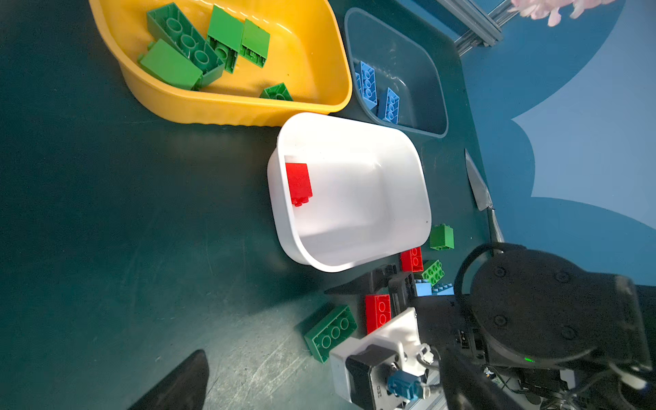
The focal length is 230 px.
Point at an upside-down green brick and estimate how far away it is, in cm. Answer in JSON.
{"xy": [330, 331], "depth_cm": 27.8}
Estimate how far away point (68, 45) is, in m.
0.192
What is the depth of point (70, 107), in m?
0.188
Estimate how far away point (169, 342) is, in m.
0.202
